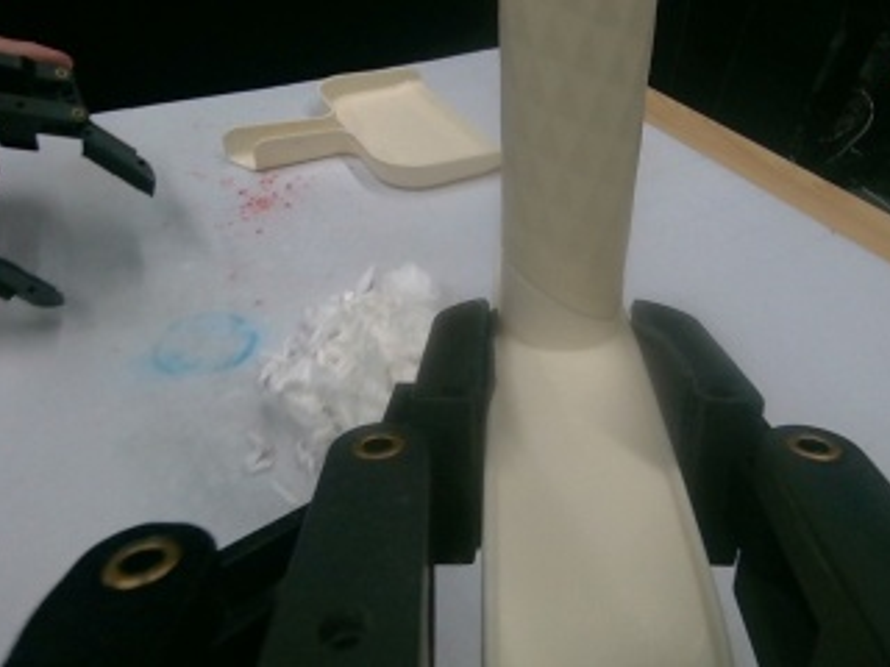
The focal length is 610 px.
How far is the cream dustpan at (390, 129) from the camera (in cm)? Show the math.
Actual span ≈ 17.7 cm
Edges: (235, 129), (474, 129)
Apparent span = 474 − 235 = 239 px
Distance from the camera = focal length × actual span ÷ apparent span = 610 × 17.7 ÷ 239 = 45.2 cm
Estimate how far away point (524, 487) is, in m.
0.079
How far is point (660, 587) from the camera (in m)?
0.068
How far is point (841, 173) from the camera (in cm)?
181.6
